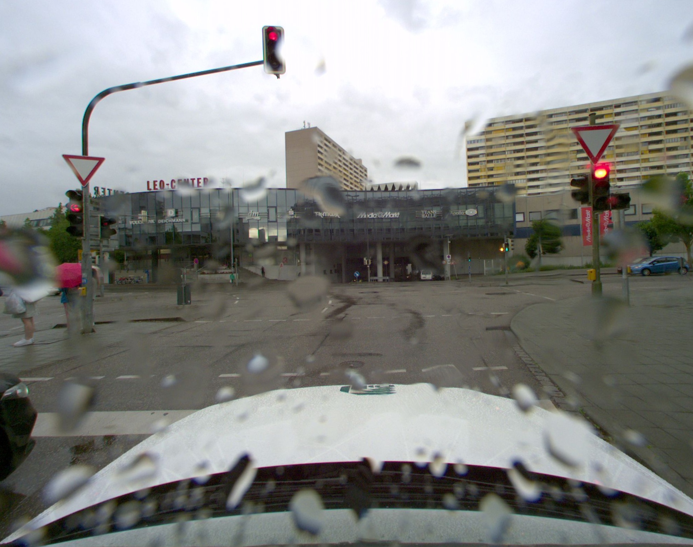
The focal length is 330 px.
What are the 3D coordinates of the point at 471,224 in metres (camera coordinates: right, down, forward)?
(17.67, -6.85, 45.83)

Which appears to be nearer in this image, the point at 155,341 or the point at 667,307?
the point at 155,341

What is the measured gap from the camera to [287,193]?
145 feet

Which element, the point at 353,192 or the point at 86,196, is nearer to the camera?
the point at 353,192

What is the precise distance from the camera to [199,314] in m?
10.9

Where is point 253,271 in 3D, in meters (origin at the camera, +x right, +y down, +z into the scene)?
(-13.25, -0.42, 48.68)

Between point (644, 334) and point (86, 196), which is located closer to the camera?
point (644, 334)

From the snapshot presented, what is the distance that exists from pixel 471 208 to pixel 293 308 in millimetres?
39403

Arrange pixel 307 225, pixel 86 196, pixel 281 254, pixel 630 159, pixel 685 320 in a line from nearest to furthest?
pixel 630 159 < pixel 685 320 < pixel 307 225 < pixel 281 254 < pixel 86 196

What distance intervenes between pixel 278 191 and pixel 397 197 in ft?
53.7

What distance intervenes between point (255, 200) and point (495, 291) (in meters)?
34.7

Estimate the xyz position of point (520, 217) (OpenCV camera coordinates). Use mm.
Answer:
(27096, -8667, 50302)

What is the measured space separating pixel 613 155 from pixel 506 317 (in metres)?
4.32

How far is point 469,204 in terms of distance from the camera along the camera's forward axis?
45657 millimetres

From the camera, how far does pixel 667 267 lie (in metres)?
24.3

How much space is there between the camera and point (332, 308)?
1216 centimetres

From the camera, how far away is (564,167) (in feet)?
20.3

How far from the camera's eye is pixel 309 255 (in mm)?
50187

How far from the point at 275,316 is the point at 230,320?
1.29 m

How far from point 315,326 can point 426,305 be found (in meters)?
5.06

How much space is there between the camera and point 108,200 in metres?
8.56

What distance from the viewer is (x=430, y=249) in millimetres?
55499

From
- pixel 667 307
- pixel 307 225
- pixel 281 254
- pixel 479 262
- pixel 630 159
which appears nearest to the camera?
pixel 630 159
